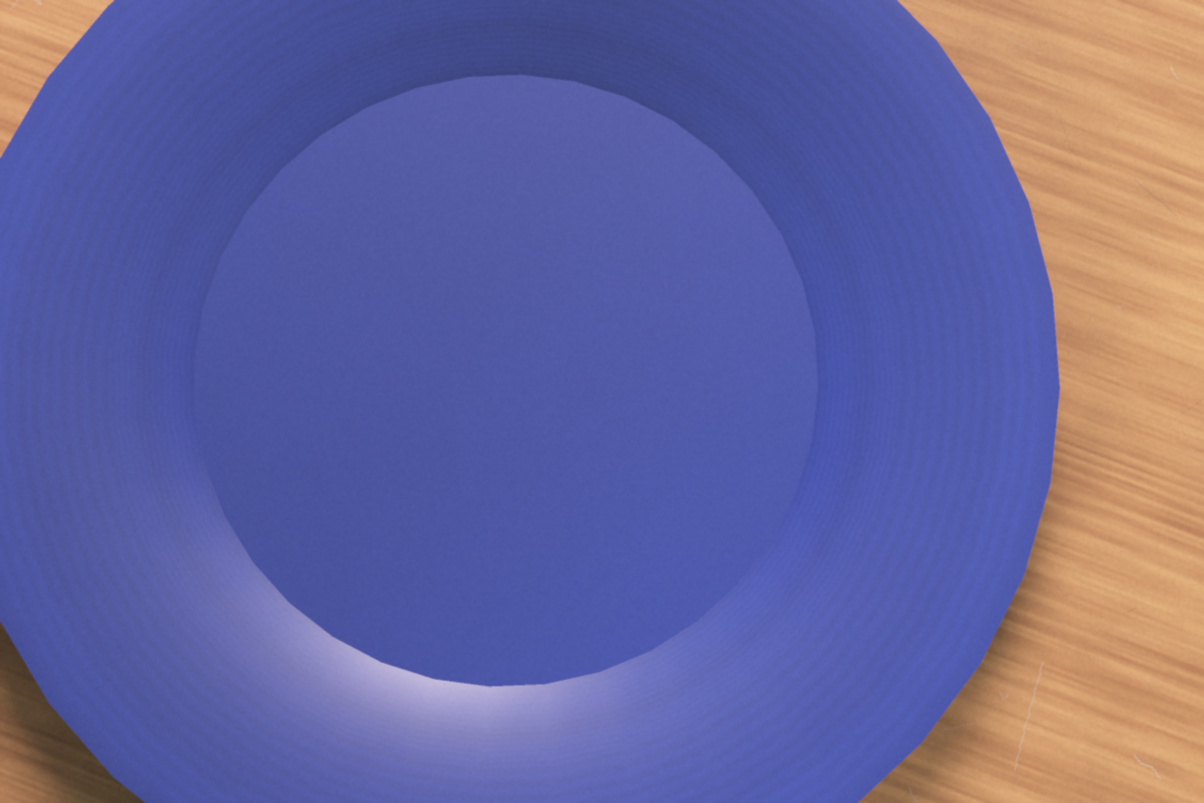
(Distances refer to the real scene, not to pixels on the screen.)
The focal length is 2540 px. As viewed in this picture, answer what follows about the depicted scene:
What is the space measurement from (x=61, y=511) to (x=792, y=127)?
16.7 cm

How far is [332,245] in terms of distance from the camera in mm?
522

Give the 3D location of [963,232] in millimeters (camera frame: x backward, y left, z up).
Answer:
(-513, -73, 34)

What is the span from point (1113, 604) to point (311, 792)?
6.46 inches

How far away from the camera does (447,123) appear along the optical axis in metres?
0.527

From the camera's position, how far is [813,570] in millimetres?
505

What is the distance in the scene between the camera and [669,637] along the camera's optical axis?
50.7cm

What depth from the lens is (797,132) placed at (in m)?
0.521

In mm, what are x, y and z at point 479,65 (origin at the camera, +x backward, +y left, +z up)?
(-528, 25, 70)

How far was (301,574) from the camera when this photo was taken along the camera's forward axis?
509mm

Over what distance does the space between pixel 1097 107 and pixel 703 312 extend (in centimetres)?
9.4

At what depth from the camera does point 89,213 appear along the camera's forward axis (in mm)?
515

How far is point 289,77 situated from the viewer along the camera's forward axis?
0.524m

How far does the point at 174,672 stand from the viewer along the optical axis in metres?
0.498

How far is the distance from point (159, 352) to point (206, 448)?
0.072 ft

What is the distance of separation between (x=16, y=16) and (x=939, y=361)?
0.206m

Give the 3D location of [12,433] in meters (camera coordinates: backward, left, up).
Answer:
(-0.506, 0.117, -0.006)

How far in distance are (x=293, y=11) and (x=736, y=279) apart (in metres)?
0.107
